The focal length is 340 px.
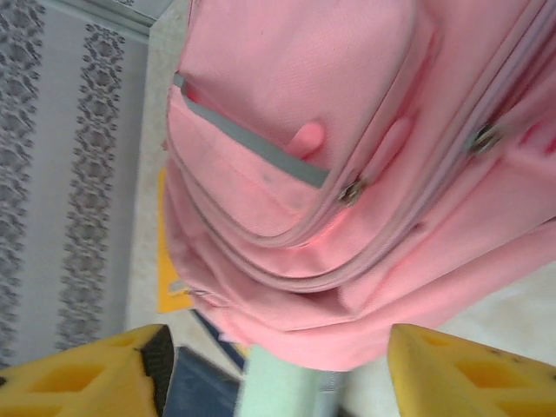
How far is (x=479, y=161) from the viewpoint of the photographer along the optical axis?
0.432 feet

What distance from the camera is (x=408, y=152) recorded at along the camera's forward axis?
14.6cm

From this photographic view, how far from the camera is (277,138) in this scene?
0.605 ft

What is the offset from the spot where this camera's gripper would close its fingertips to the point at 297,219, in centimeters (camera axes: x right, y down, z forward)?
(0.9, -3.2, 7.4)

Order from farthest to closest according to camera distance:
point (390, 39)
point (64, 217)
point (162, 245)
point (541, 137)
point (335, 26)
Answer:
point (64, 217), point (162, 245), point (335, 26), point (390, 39), point (541, 137)

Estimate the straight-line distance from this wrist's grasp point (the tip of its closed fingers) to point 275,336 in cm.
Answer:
10.6

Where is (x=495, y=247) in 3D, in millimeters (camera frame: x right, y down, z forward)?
(82, 13, 128)

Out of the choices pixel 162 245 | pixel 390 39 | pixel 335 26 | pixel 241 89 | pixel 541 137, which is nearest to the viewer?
pixel 541 137

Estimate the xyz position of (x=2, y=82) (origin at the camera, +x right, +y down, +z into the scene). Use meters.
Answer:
(-0.461, -0.216, 0.565)

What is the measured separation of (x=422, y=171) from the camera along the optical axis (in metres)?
0.141

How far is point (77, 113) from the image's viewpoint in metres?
0.634

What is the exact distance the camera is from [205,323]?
0.398m

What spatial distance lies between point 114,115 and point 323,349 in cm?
66.1

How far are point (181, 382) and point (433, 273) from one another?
37.3 cm

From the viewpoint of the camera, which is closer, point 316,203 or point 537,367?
point 537,367

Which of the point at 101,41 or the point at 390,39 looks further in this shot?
the point at 101,41

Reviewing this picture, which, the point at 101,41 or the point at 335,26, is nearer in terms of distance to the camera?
the point at 335,26

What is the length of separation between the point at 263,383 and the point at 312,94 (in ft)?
0.659

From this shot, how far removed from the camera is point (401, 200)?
0.147 metres

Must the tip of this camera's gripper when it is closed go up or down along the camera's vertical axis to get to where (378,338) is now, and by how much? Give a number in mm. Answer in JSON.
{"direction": "down", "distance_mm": 26}

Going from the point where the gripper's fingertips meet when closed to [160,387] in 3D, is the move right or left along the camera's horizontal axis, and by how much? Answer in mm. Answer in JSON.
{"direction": "left", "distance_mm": 30}

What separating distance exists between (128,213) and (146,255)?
0.150 meters

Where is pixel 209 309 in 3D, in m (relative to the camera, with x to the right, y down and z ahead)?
(-0.045, 0.064, 0.226)

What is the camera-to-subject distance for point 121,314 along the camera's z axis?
68.3 cm

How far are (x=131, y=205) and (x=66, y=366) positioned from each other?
67.5 cm

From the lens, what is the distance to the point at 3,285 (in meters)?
0.567

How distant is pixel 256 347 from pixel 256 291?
0.079 metres
